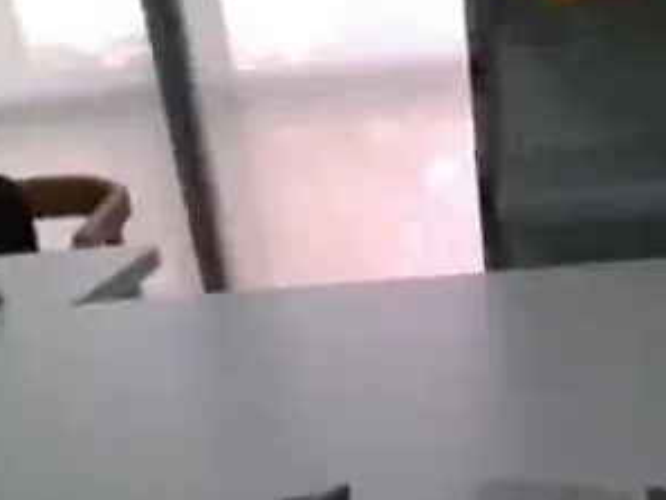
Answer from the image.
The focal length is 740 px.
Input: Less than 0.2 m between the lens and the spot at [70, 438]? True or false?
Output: False.
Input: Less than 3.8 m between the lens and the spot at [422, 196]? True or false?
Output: True.
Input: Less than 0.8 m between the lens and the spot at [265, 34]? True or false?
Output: False.
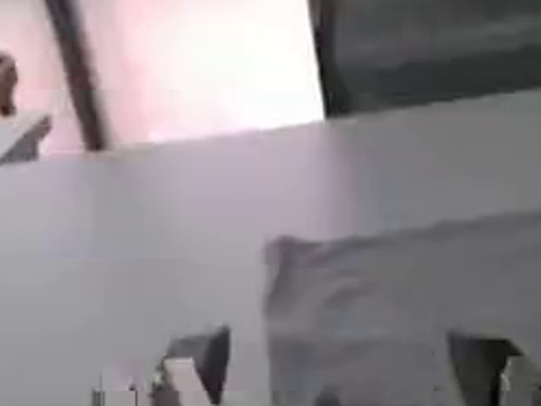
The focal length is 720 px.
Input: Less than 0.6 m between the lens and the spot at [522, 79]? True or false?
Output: False.
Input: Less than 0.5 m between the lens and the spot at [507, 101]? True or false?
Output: False.
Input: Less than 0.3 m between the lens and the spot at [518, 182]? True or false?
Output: False.
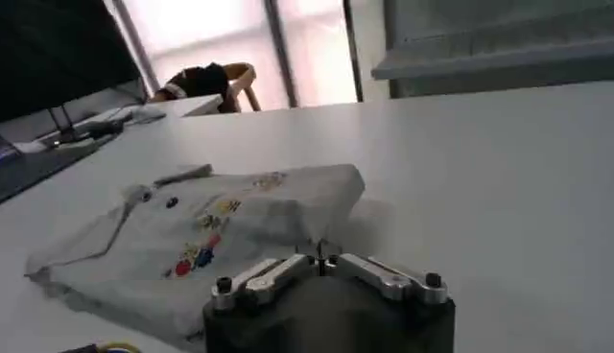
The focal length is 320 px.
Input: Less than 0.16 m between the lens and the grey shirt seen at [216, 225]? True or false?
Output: False.
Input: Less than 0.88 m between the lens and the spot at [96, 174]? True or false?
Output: True.
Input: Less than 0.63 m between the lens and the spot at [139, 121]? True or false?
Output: False.
